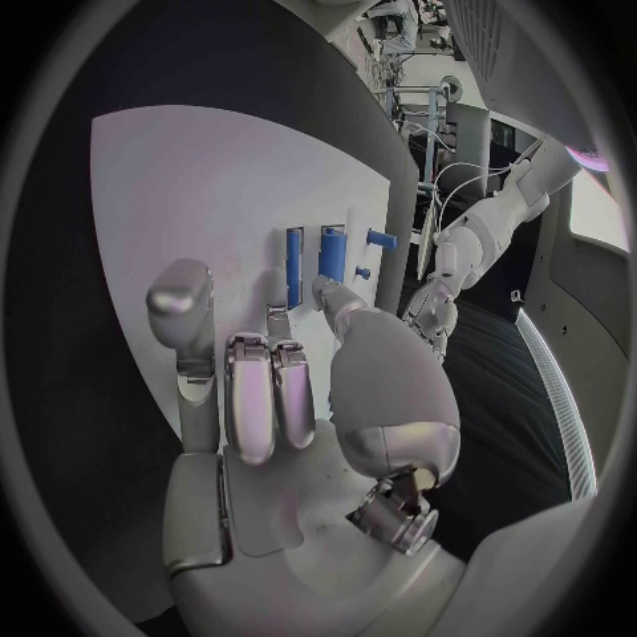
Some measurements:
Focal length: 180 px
> does the narrow blue bar at [292, 264] sit further than 63 mm away from the lens
(A) No (B) Yes
B
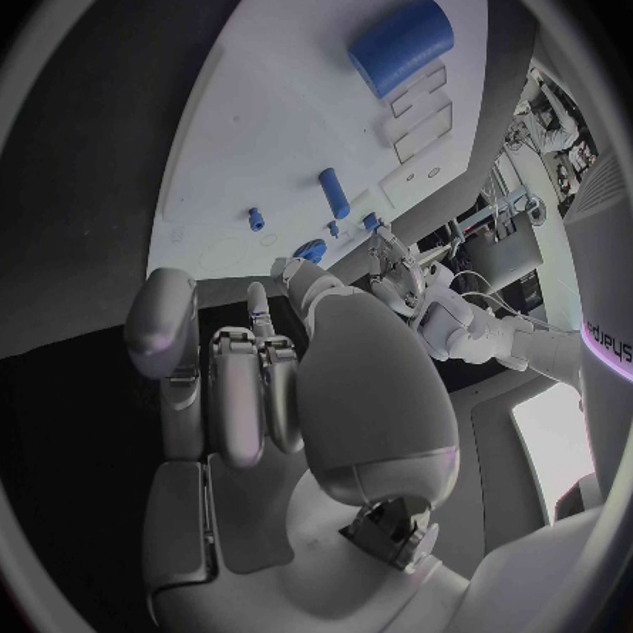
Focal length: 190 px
> does the peg at [334, 192] sit further than 330 mm away from the lens
(A) No (B) Yes
A
